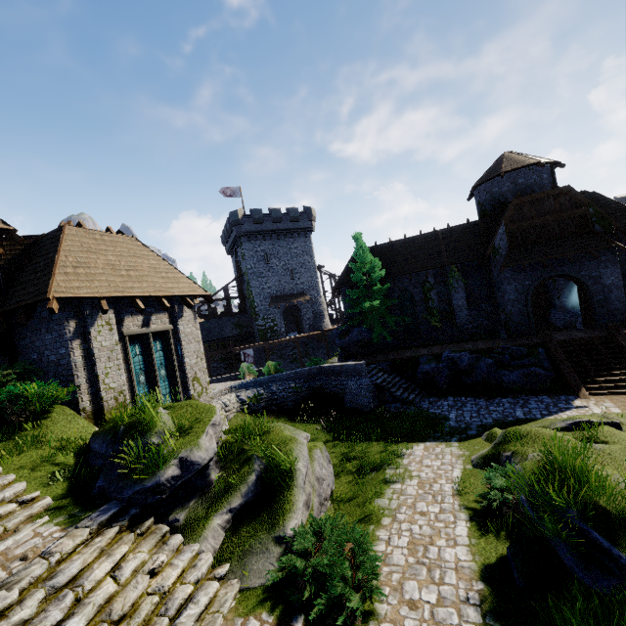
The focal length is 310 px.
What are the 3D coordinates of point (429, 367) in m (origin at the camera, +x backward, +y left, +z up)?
(-19.03, -7.11, -3.30)

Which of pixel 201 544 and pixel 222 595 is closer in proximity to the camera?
pixel 222 595

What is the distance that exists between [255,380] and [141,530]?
12870 mm

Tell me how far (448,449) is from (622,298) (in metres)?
16.2

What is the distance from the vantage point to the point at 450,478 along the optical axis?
9688 millimetres

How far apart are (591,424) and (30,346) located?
19910 mm

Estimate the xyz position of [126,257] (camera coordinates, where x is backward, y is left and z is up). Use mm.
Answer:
(-13367, 7958, 2360)

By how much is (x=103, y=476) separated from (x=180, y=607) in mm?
3625

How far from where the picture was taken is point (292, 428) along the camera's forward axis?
10148 millimetres

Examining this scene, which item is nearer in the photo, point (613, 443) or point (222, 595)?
point (222, 595)

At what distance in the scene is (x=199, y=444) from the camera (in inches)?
299

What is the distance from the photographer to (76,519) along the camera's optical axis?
6469 mm

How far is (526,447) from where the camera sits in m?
9.62

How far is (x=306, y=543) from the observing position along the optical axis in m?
6.44

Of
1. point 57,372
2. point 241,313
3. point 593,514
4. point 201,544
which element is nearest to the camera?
point 593,514

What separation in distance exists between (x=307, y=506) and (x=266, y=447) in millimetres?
1731

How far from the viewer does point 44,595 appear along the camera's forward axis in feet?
15.9

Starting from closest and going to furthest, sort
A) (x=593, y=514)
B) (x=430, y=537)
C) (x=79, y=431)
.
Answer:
(x=593, y=514) → (x=430, y=537) → (x=79, y=431)

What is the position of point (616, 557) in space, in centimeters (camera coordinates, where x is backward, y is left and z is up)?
(-492, -477, -383)

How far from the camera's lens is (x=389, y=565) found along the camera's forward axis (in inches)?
259

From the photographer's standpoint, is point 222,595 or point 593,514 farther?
point 222,595

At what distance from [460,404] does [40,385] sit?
17.4 meters

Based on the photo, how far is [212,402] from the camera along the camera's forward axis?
51.3 feet
